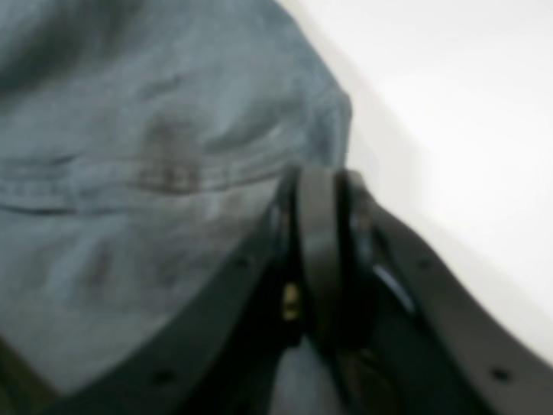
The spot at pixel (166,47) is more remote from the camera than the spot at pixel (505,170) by forty-four millimetres.
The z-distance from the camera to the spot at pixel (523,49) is one hundred seventeen millimetres.
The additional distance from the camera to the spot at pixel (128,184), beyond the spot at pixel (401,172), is twenty-two millimetres.
